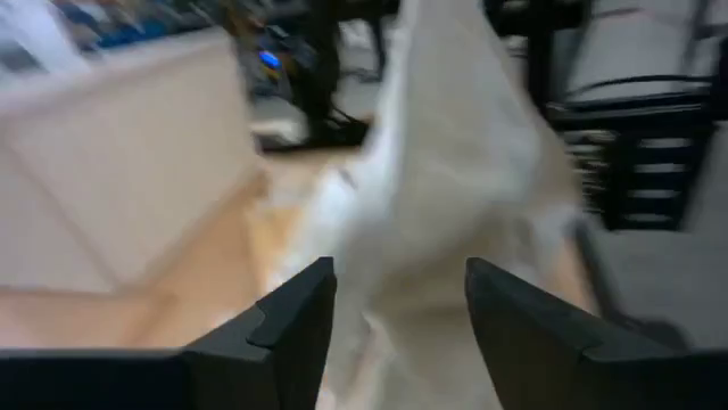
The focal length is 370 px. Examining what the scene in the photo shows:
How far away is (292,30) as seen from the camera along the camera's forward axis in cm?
57.8

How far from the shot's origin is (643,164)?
541 mm

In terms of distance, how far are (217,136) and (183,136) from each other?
0.215ft

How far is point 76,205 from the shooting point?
13.78 inches

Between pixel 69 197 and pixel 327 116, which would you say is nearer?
pixel 69 197

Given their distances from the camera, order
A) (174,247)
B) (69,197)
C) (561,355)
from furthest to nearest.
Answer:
(174,247) > (69,197) > (561,355)

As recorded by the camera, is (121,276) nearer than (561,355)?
No

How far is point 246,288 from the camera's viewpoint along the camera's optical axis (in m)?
0.388

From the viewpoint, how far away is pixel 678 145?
0.515m

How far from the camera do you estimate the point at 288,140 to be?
2.271ft

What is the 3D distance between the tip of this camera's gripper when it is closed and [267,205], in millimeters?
394

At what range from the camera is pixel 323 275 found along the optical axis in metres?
0.091

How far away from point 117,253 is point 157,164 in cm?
11.1

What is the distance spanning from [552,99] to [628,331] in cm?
55.7

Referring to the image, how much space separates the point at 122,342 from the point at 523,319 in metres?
0.403

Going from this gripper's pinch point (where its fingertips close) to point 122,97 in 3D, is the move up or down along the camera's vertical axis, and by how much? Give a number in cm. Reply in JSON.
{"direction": "up", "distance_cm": 13.6}

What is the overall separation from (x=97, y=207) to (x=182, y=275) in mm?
115

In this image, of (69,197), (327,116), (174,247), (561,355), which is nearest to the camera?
(561,355)

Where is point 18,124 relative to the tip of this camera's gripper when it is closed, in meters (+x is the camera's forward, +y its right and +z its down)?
(0.192, -0.298, -0.088)

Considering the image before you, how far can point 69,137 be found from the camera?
339 millimetres

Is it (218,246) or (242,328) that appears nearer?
(242,328)

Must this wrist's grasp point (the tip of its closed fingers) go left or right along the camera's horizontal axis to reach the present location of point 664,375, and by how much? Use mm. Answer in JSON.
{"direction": "right", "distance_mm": 25}

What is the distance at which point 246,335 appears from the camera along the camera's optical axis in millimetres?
61

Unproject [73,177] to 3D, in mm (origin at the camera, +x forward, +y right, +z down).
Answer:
(345, -279, -30)

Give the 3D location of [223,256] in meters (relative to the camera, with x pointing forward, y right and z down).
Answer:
(0.447, -0.175, 0.059)

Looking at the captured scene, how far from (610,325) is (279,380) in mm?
59

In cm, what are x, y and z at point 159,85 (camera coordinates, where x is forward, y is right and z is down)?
(42.9, -24.3, -14.4)
